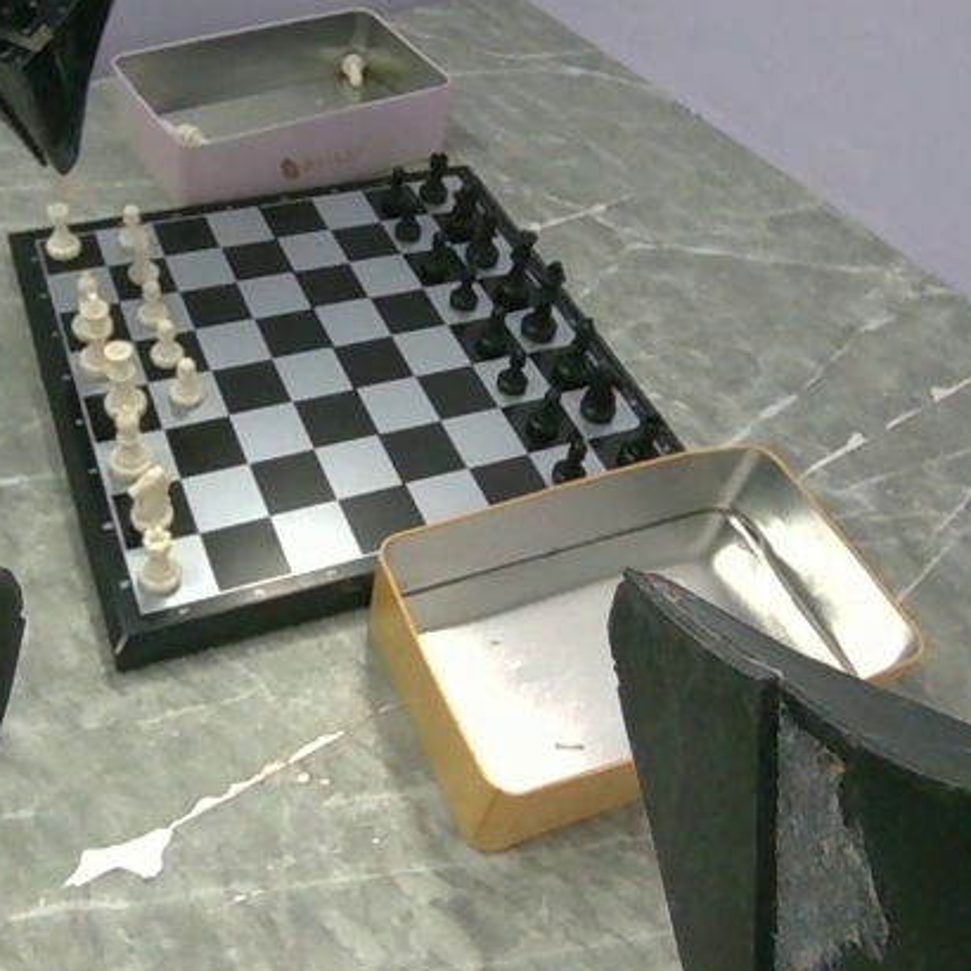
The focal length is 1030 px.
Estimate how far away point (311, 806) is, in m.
0.382
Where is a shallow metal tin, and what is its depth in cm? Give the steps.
Location: (247, 86)
Endpoints: (126, 137), (445, 76)
Size in the image = sqrt((445 - 126)^2 + (137 - 76)^2) = 325 px
True size ≈ 21.1 cm
Depth = focal length * true size / size in the image = 1030 * 21.1 / 325 = 66.9 cm
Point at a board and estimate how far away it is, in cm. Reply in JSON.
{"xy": [351, 436], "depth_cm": 48.6}
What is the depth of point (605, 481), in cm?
43.9
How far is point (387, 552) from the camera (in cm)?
40.7
